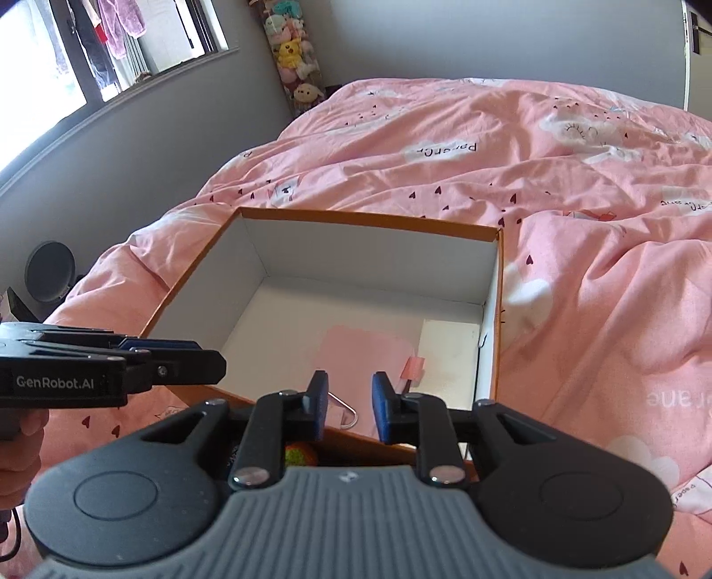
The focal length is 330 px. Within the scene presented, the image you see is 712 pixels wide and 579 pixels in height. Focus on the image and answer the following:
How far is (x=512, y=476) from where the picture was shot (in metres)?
0.052

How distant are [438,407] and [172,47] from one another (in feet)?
11.096

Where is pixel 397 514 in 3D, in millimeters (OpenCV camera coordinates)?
(8, 34, 45)

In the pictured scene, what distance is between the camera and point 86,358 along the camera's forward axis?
95 millimetres

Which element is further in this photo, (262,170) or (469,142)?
(262,170)

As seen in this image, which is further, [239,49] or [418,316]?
[239,49]

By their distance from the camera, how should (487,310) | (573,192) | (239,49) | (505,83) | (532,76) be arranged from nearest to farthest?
1. (487,310)
2. (573,192)
3. (505,83)
4. (532,76)
5. (239,49)

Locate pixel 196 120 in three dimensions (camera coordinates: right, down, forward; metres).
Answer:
(-0.812, -0.948, 1.441)

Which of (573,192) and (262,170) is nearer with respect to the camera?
(573,192)

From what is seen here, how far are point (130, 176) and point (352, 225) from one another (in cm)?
141.0

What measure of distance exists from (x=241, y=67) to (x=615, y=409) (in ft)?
7.268

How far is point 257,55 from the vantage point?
64.74 inches

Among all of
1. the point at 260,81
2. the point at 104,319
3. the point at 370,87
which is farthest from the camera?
the point at 260,81

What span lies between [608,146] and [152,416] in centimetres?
94.0

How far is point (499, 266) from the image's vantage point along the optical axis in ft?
0.879

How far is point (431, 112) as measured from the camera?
2.163ft

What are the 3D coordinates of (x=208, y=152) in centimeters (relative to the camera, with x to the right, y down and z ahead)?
(-76.7, -79.8, 157.0)

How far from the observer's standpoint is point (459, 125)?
61.4 centimetres

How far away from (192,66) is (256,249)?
1.638 metres

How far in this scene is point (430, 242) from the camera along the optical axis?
1.071ft

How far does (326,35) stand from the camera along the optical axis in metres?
1.678

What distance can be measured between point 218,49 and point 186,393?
2.091 m

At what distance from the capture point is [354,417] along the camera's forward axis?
0.268 meters
